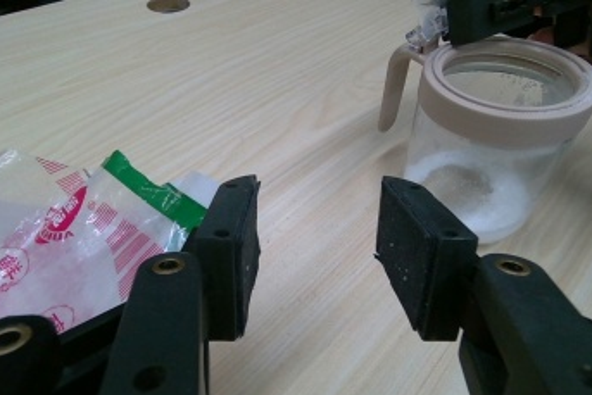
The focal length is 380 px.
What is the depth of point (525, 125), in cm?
17.1
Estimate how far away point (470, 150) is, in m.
0.193
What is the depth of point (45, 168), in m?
0.166
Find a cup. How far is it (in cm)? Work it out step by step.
Pixel: (510, 90)
Edge pixels: (389, 64), (554, 164)
Size in pixels = √((554 - 389)² + (164 - 64)²) = 193 px
Physical size ≈ 11.3 cm
Distance = focal length × physical size / size in pixels = 380 × 11.3 / 193 = 22.2 cm
